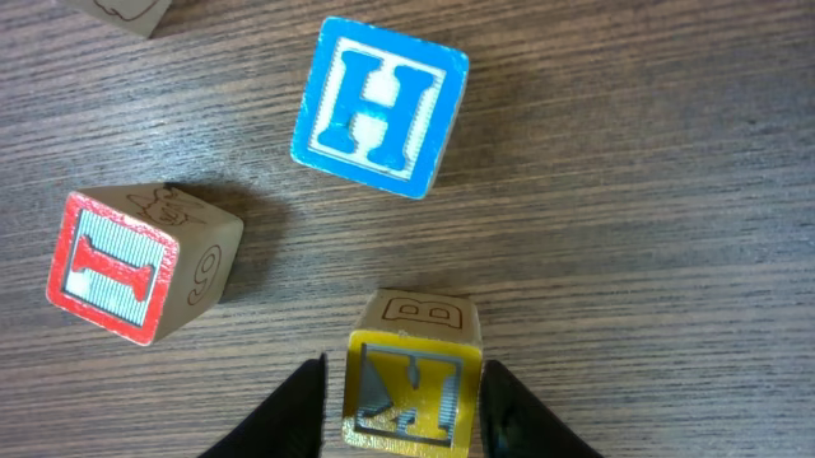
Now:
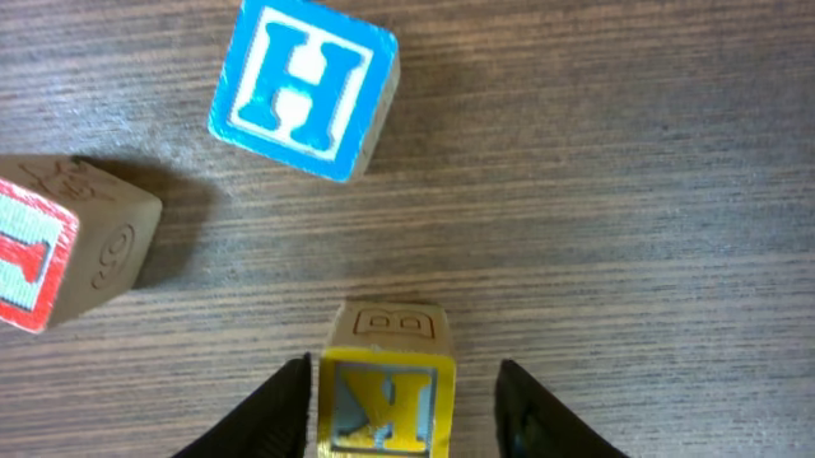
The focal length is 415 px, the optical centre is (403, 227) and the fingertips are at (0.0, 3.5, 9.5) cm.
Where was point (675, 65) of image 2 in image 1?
[763, 55]
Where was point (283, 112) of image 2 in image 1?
[360, 135]
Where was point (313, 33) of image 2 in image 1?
[387, 58]
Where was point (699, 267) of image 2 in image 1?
[799, 270]
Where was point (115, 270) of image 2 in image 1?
[206, 287]
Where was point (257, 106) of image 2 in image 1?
[336, 131]
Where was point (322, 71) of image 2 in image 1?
[396, 94]
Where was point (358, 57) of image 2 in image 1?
[431, 78]
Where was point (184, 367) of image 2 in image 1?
[266, 375]
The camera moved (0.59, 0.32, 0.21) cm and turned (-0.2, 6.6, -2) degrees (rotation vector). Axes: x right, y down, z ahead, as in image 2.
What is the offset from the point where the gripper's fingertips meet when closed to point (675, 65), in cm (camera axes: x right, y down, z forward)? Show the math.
In image 1: (763, 55)
Lens distortion: small
Corrected for the turn = (763, 55) rotated by (0.2, -6.6, 2) degrees = (692, 79)
Disparity in x = 692 - 675 = 17 px
Pixels from centre = 692 - 403 = 289 px
Depth = (focal length * move right - pixels from centre * move ahead) / disparity = (415 * 0.59 - 289 * 0.21) / 17 = (244.85 - 60.69) / 17 = 184.16 / 17 = 10.8 cm
Right of the camera = (x - centre x) * depth / focal length = (675 - 403) * 10.8 / 415 = 7.1 cm
Down from the camera = (y - centre y) * depth / focal length = (65 - 227) * 10.8 / 415 = -4.2 cm
From the fingertips = (right, down, depth) - fingertips = (7.1, -4.2, 10.8) - (0.0, 3.5, 9.5) = (7.1, -7.7, 1.3) cm
If I closed now, would that point be between the fingertips? no
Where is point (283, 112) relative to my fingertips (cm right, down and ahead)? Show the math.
In image 1: (360, 135)
Lens distortion: small
Corrected for the turn = (360, 135) rotated by (0.2, -6.6, 2) degrees = (314, 129)
Disparity in x = 314 - 283 = 31 px
Pixels from centre = 314 - 403 = -89 px
Depth = (focal length * move right - pixels from centre * move ahead) / disparity = (415 * 0.59 - (-89) * 0.21) / 31 = (244.85 - (-18.69)) / 31 = 263.54 / 31 = 8.5 cm
Right of the camera = (x - centre x) * depth / focal length = (283 - 403) * 8.5 / 415 = -2.5 cm
Down from the camera = (y - centre y) * depth / focal length = (112 - 227) * 8.5 / 415 = -2.4 cm
From the fingertips = (right, down, depth) - fingertips = (-2.5, -2.4, 8.5) - (0.0, 3.5, 9.5) = (-2.5, -5.9, -1.0) cm
If I closed now, would that point be between the fingertips? no
